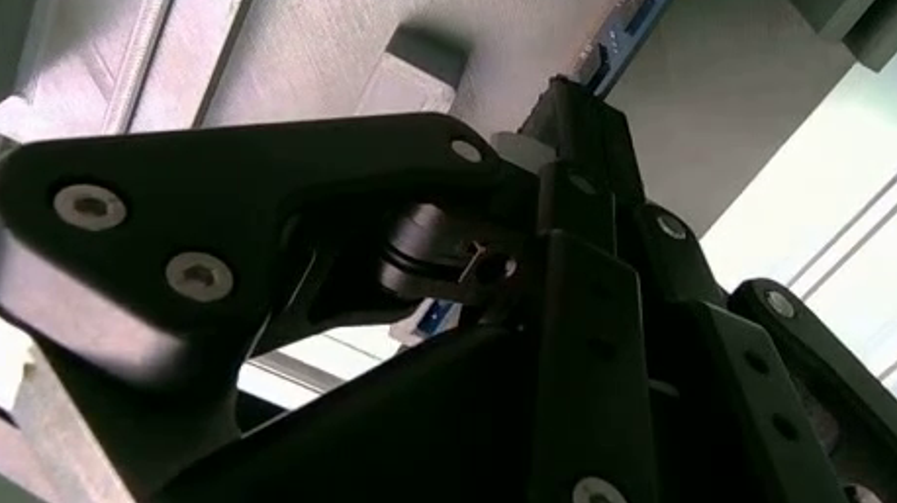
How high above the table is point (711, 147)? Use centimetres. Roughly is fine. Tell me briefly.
Its height is 0cm.
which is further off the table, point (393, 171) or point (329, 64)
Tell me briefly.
It's point (393, 171).
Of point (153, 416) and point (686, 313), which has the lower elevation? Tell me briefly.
Point (686, 313) is lower.
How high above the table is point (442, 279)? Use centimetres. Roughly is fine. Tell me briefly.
Its height is 7cm.
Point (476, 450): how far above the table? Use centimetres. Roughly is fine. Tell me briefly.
It's 11cm up.
